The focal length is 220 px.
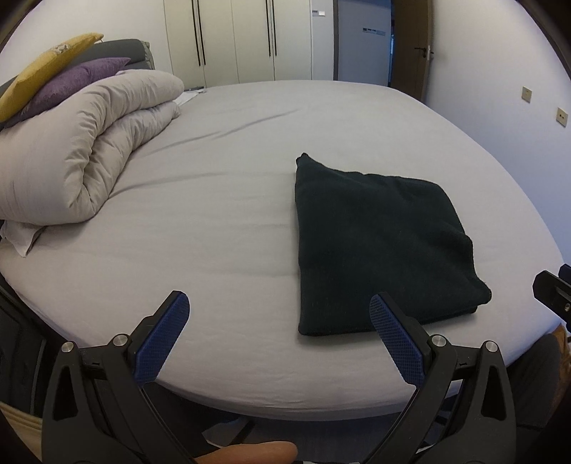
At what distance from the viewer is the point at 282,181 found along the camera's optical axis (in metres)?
0.354

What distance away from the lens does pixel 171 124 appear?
26.94 inches

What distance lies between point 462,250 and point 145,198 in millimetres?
525

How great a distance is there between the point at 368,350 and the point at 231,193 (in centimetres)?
29.2

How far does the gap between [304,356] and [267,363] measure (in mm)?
33

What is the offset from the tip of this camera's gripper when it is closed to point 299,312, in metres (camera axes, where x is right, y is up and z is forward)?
(0.017, -0.040, 0.073)

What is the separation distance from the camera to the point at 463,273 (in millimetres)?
196

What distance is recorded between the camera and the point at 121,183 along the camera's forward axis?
416 mm

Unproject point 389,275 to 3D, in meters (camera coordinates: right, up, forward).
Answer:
(0.111, -0.042, 0.208)

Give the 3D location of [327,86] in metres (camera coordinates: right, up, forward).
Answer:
(0.236, 0.771, 0.940)

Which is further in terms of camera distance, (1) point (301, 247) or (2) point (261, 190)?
(2) point (261, 190)

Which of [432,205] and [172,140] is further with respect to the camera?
[172,140]

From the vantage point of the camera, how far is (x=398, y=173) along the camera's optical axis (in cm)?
35.6

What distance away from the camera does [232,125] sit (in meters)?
0.564

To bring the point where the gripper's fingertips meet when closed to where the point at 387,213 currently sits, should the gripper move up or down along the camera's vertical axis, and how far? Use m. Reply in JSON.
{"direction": "up", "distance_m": 0.063}

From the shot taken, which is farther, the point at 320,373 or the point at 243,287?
the point at 243,287

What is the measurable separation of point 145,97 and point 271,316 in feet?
2.343

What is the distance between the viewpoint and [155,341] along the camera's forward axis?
70mm

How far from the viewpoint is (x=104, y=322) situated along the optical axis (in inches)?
7.42

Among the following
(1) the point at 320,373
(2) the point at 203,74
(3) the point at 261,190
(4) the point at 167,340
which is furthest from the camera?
(2) the point at 203,74

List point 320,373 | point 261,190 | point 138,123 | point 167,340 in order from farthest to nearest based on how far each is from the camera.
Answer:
1. point 138,123
2. point 261,190
3. point 320,373
4. point 167,340

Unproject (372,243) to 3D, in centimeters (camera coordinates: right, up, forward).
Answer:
(10.3, -0.9, 23.9)

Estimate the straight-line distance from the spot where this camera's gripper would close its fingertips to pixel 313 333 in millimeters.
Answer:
79

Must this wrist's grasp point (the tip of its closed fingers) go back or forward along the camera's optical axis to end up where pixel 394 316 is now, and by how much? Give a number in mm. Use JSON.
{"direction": "back", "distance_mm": 42}

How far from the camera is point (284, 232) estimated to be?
10.96 inches

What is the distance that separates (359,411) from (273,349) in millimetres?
100

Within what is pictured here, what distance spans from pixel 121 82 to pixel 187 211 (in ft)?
1.515
